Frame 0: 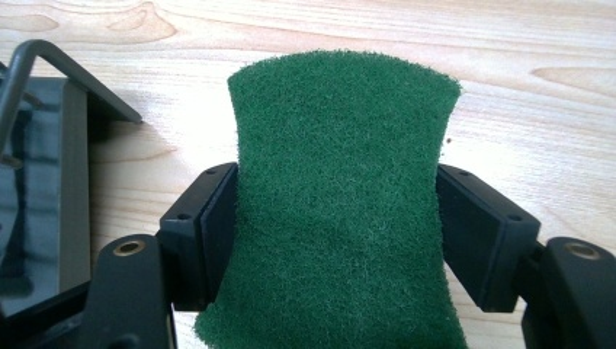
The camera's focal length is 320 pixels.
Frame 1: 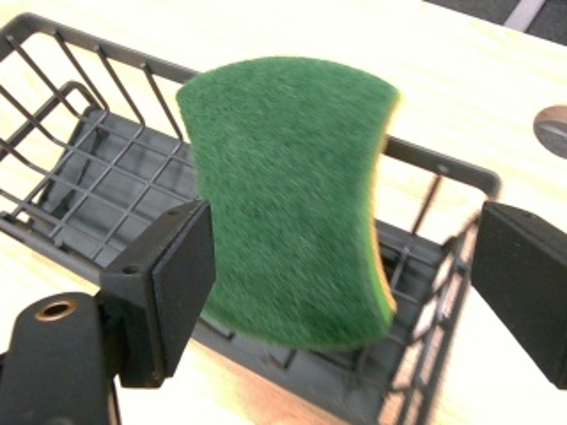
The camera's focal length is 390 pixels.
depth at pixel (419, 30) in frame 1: 31.0 centimetres.
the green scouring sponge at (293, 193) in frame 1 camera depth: 12.7 centimetres.
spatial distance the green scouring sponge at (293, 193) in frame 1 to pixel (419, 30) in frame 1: 25.8 centimetres.
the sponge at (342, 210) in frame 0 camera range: 8.0 centimetres.
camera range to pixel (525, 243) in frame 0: 6.6 centimetres.
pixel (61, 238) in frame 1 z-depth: 22.9 centimetres.
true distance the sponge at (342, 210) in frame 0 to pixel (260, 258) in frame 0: 2.5 centimetres.
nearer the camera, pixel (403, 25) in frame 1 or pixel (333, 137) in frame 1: Pixel (333, 137) in frame 1.
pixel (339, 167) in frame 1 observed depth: 12.2 centimetres.
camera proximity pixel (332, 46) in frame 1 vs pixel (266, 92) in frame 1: Pixel (266, 92) in frame 1.
